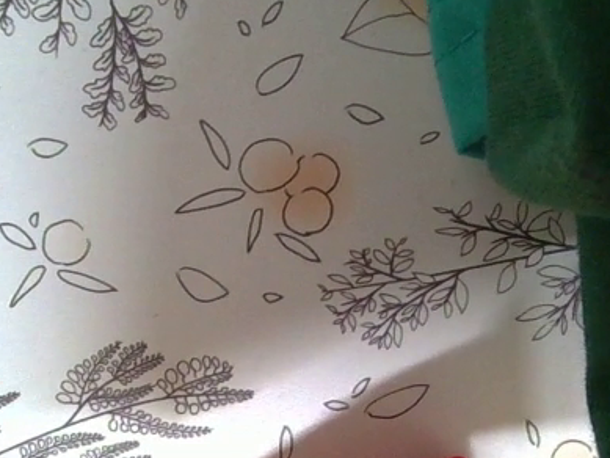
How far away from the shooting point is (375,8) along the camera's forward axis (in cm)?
9.7

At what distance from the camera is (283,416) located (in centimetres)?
10.4

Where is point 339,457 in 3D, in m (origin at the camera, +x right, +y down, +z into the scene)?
(0.006, 0.040, 0.104)

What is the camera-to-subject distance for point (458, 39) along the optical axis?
0.289ft

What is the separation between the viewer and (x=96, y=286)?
0.340ft

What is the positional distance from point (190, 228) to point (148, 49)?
29 mm

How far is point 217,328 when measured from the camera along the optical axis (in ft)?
0.34

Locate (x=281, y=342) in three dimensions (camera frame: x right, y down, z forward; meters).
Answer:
(-0.004, 0.019, 0.103)

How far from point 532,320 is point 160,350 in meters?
0.06

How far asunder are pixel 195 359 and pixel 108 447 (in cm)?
2.3

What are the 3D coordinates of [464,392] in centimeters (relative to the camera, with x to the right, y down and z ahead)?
(2.7, 2.8, 10.2)

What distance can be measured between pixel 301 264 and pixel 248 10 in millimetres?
41

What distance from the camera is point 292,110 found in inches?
3.90

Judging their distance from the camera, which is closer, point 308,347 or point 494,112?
point 494,112

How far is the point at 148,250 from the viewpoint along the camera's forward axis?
10.3 cm

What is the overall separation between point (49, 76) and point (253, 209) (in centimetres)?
3.9

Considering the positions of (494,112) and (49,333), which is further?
(49,333)

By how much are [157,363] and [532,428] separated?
0.07 m

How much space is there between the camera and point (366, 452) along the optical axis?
10.4cm

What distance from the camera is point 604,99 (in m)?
0.06
